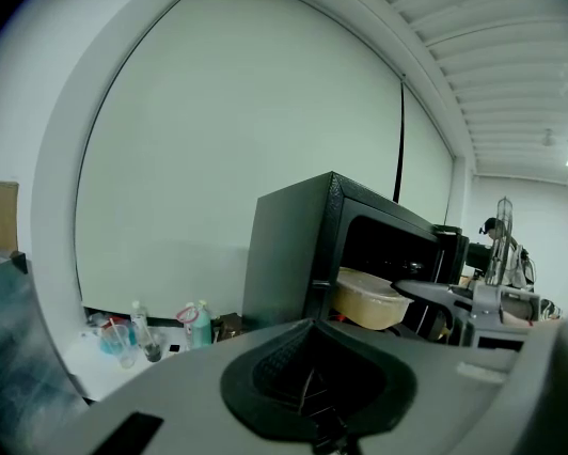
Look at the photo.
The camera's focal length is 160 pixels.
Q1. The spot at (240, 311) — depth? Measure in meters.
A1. 0.692 meters

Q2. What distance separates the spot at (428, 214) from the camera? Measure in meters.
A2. 1.377 meters

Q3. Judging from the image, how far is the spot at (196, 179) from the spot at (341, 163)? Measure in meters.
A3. 0.702 meters

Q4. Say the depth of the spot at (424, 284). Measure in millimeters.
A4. 145 millimeters

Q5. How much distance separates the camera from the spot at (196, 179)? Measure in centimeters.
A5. 58.6 centimeters

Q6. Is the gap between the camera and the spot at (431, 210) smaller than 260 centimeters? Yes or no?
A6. yes

